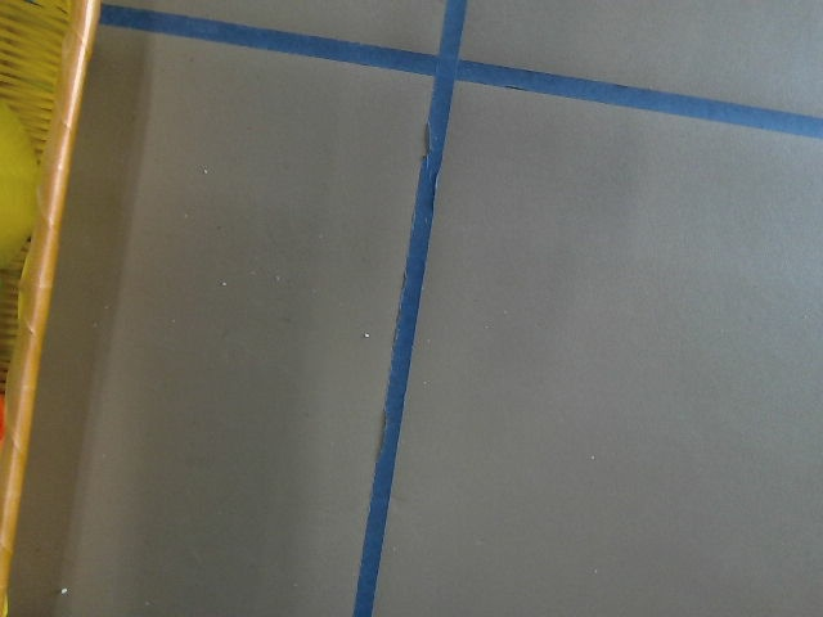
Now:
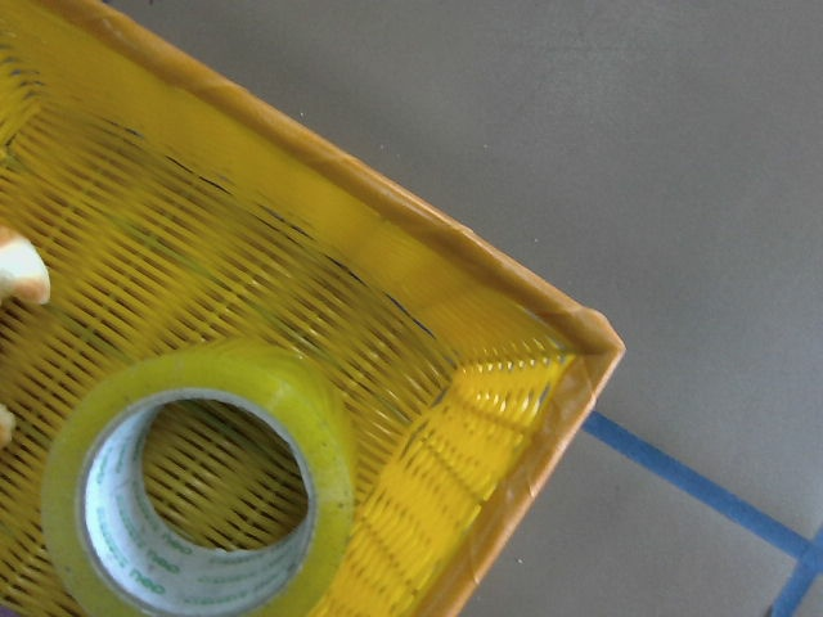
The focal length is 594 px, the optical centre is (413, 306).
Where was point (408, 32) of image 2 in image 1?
out of view
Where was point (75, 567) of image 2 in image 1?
out of view
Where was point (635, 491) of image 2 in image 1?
[273, 73]
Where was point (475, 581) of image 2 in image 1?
[65, 127]
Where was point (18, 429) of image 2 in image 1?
out of view
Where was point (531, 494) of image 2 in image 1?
[79, 39]
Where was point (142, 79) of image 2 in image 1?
out of view
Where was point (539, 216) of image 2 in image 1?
out of view
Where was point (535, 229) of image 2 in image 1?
out of view
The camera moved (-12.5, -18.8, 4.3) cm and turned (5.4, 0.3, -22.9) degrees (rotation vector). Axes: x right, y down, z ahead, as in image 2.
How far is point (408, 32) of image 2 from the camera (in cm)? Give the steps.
Match in image 1: out of view, so can't triangulate
Depth by eye ≈ 26.5 cm
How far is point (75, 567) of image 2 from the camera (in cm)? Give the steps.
Match in image 1: out of view, so can't triangulate
Depth by eye ≈ 21.3 cm
